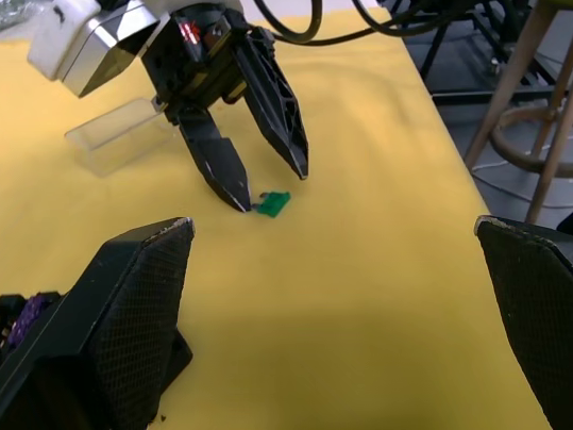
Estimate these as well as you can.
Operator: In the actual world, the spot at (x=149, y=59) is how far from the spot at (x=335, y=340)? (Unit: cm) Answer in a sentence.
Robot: The spot at (x=335, y=340) lies at a distance from the spot at (x=149, y=59) of about 18.2 centimetres.
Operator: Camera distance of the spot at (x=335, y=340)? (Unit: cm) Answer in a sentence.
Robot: The image puts the spot at (x=335, y=340) at a depth of 17.2 centimetres.
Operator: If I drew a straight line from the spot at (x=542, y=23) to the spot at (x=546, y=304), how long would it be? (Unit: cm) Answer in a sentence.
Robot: The Euclidean distance from the spot at (x=542, y=23) to the spot at (x=546, y=304) measures 113.3 centimetres.
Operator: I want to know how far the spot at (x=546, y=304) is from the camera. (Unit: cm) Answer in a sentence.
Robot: From the viewpoint of this photo, the spot at (x=546, y=304) is 7.3 centimetres away.
